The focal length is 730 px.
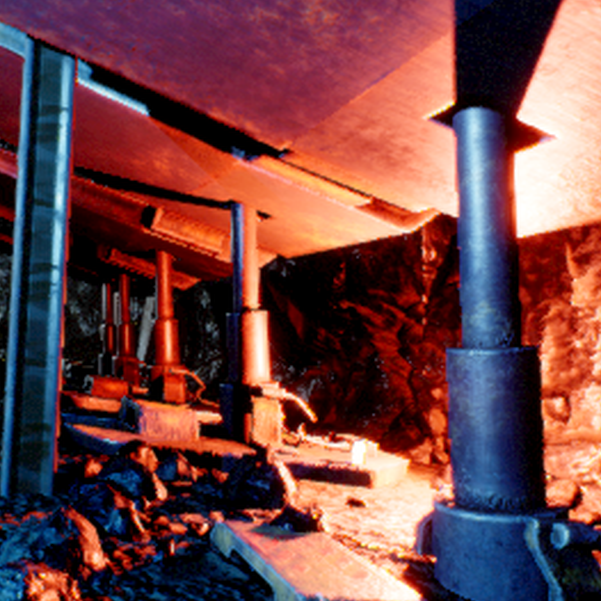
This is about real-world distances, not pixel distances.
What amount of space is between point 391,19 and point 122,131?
95.8 inches

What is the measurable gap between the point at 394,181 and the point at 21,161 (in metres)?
1.46

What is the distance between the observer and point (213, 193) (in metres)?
4.58

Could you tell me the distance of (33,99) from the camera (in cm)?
274

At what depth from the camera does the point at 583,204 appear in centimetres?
273

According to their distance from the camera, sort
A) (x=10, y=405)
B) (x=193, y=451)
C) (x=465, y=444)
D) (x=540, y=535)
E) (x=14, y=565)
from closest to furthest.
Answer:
(x=14, y=565), (x=540, y=535), (x=465, y=444), (x=10, y=405), (x=193, y=451)

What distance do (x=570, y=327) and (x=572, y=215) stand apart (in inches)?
93.0

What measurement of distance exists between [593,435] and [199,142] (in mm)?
3014

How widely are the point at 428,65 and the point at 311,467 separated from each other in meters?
2.46

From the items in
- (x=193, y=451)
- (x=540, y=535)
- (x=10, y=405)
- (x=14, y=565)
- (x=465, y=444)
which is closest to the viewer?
(x=14, y=565)

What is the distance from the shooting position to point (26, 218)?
271 cm

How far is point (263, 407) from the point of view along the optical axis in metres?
4.43

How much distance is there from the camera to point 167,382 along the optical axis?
6914 mm

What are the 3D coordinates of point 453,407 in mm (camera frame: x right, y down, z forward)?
(433, 322, 2256)

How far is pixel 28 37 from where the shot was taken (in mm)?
2738

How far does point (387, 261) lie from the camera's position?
7.21 m

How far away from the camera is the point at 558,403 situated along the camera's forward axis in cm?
499

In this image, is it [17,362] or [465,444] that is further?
[17,362]

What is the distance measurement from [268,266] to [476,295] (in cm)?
693

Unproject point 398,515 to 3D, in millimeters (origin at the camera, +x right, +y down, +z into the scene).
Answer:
(408, 960, 3333)

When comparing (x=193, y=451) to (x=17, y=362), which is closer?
(x=17, y=362)

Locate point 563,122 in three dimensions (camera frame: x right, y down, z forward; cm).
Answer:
(71, -49, 219)
